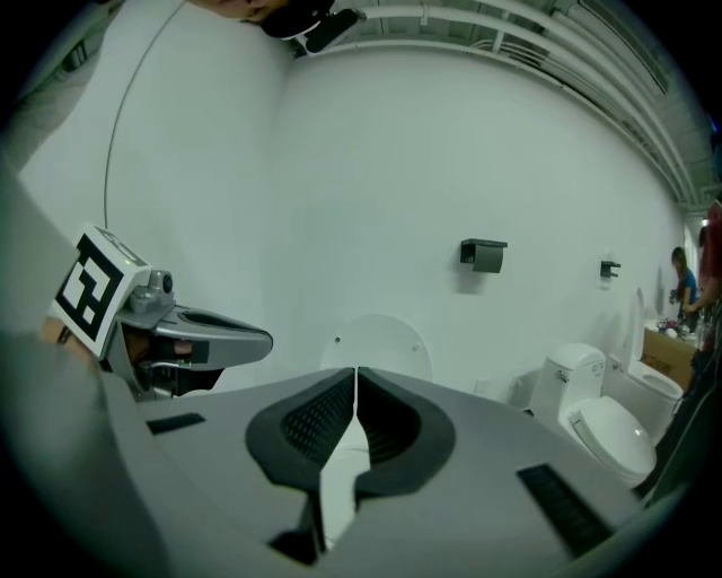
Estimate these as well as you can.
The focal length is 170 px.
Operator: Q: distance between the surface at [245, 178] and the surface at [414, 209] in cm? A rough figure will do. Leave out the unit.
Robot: 87
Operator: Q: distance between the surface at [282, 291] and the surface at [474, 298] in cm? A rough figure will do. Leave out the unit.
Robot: 98
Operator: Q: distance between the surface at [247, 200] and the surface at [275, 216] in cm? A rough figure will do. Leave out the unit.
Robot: 17
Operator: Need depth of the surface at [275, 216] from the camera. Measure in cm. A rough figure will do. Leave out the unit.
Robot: 84
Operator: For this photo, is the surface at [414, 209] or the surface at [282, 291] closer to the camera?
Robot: surface at [414, 209]
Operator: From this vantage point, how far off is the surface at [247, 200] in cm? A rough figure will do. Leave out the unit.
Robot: 75
